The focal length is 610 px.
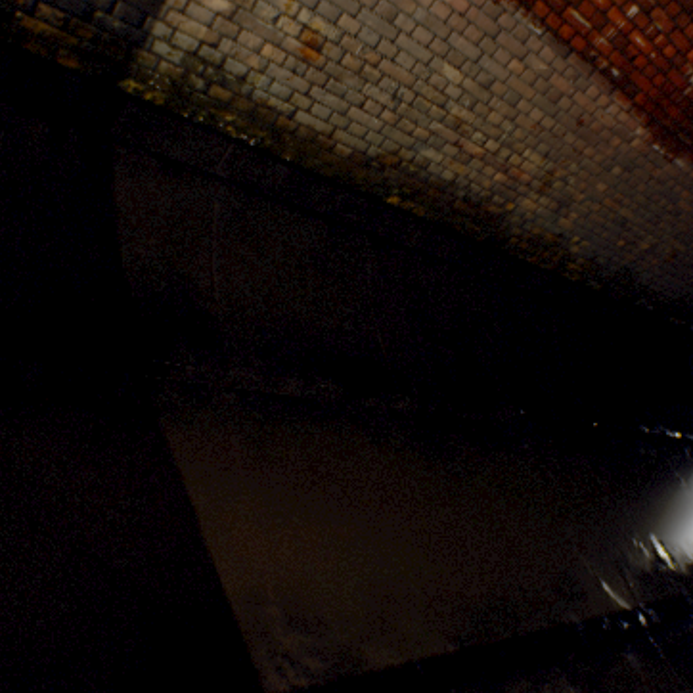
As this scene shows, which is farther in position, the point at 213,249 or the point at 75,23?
the point at 213,249

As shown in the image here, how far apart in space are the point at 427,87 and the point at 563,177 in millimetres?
1740

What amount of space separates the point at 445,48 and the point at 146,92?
6.19ft

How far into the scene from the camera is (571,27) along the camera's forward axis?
3972 millimetres

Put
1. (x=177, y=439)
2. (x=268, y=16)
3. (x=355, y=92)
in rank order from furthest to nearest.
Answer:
1. (x=355, y=92)
2. (x=268, y=16)
3. (x=177, y=439)

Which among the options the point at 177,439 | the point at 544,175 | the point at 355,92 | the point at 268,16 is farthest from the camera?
the point at 544,175

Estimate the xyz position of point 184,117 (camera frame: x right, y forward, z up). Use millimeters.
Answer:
(-970, 3683, 1397)

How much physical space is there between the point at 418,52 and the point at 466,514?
2.94m

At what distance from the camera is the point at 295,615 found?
106 inches

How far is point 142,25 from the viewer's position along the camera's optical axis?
10.6ft

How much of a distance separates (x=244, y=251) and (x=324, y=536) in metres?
1.81

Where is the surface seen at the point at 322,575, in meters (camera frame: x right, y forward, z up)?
(-0.10, 2.92, -1.04)

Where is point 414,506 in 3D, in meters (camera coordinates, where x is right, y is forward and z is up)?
(0.40, 3.60, -0.91)

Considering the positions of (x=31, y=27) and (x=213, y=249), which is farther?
(x=213, y=249)

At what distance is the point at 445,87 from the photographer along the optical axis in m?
4.06

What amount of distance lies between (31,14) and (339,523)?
2981mm

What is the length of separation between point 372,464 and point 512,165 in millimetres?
2732

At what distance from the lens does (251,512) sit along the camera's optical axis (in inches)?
115

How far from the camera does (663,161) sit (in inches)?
210

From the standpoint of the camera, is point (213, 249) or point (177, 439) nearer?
point (177, 439)

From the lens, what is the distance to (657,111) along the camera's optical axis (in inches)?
190

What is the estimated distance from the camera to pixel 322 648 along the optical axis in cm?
267

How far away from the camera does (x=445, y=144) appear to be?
4.44 m
